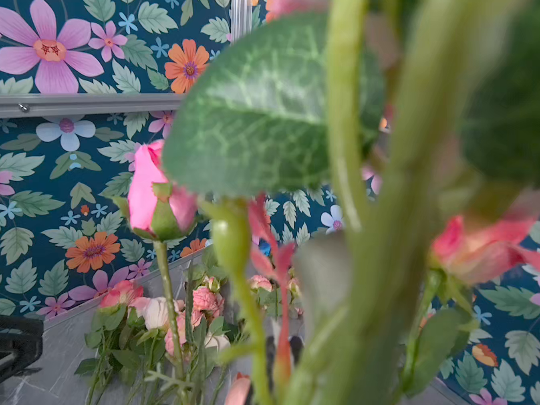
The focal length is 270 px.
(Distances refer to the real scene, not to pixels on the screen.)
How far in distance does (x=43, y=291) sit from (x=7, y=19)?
472 mm

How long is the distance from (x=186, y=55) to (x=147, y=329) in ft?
1.761

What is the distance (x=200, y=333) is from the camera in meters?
0.485

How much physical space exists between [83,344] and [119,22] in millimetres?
563

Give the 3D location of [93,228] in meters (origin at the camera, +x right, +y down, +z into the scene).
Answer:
(-0.392, 0.052, 0.606)

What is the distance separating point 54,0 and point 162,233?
489mm

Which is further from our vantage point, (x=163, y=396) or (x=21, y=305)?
(x=21, y=305)

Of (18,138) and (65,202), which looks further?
(65,202)

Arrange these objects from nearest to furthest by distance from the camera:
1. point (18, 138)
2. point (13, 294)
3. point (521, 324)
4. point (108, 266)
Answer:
point (521, 324) < point (18, 138) < point (13, 294) < point (108, 266)

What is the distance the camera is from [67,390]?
452 millimetres

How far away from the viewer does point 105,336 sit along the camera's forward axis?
1.662 feet

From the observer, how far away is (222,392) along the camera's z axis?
470 millimetres

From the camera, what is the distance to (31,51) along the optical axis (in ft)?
1.411

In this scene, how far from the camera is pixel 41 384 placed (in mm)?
456

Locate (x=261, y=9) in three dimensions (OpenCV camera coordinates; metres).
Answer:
(-0.018, -0.416, 0.613)

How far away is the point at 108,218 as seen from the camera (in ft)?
2.037

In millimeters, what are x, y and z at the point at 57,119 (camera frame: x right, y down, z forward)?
(-381, -139, 488)

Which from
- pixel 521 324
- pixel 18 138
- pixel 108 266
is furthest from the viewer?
pixel 108 266

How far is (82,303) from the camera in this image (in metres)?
0.649

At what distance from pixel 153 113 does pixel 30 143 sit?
0.221 m

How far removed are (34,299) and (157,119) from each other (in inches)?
17.17

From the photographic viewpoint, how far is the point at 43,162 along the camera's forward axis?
0.498m

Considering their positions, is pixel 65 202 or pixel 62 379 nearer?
pixel 62 379
